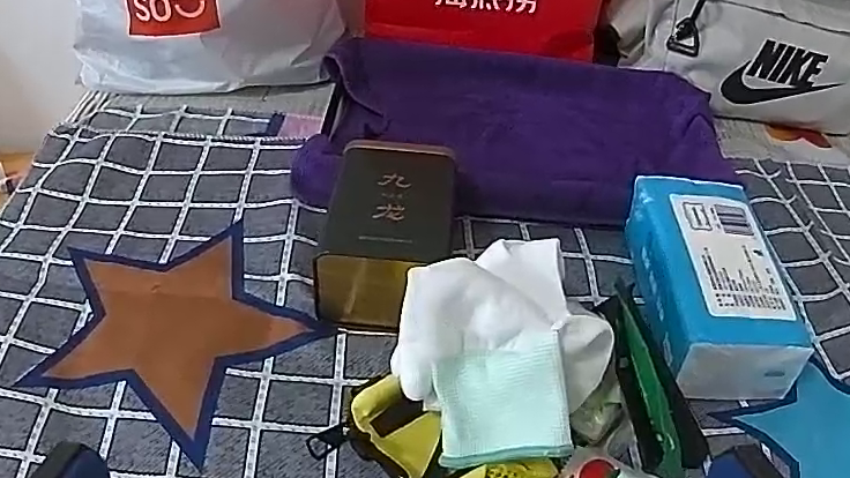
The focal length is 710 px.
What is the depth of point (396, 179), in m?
0.456
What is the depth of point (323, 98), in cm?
64.7
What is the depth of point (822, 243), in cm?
52.5
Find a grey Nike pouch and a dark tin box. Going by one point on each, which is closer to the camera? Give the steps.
Grey Nike pouch: at (763, 30), depth ≈ 62.1 cm
Dark tin box: at (382, 232), depth ≈ 41.8 cm
Depths: 41.8 < 62.1
Answer: dark tin box
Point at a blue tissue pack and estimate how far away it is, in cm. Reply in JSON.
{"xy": [711, 284], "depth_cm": 40.9}
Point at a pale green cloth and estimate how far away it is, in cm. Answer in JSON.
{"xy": [500, 405], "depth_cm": 33.7}
